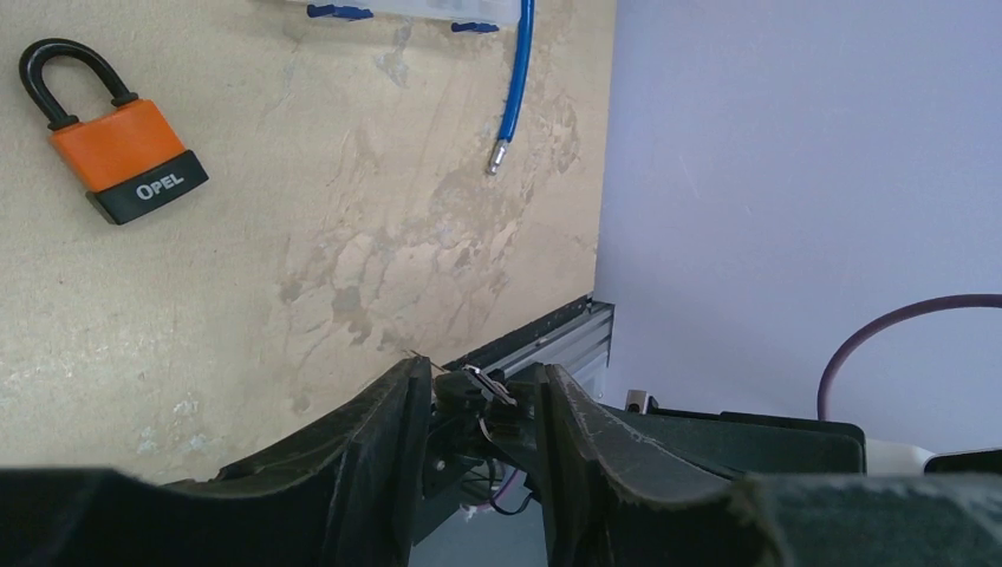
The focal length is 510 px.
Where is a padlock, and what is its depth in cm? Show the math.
Pixel: (123, 150)
Edge pixels: (59, 152), (140, 98)
Apparent size = √((140 - 59)² + (152 - 98)²) = 97 px
Actual size ≈ 3.9 cm
Distance = focal length · actual size / apparent size = 510 · 3.9 / 97 = 20.5 cm
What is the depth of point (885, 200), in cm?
53.0
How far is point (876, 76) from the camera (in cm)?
51.4
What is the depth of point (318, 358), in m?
0.349
